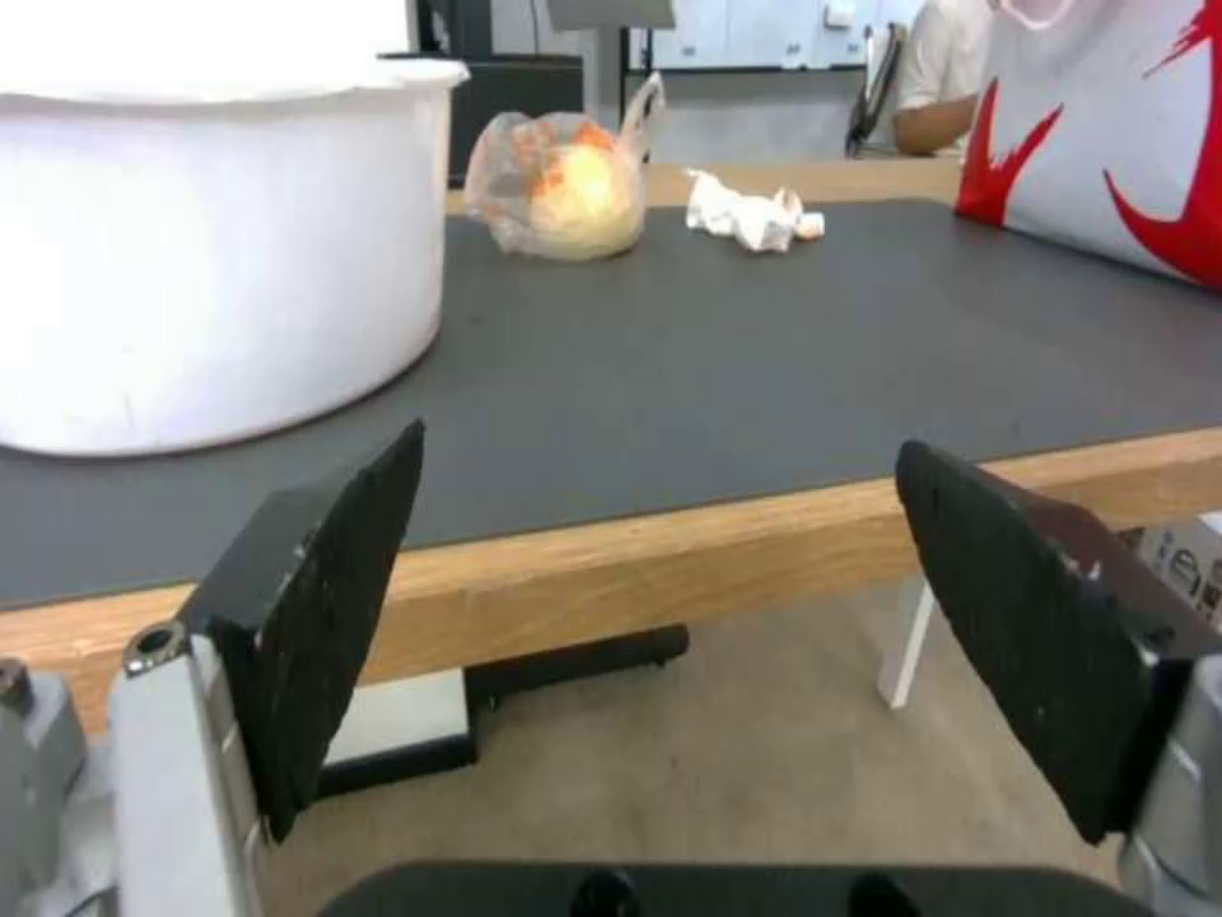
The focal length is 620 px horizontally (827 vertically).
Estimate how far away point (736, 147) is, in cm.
315.6
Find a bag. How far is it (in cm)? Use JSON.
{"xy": [554, 182], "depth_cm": 40.0}
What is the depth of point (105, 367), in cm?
18.7
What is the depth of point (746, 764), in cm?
112.2
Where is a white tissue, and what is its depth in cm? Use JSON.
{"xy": [765, 224], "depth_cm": 43.8}
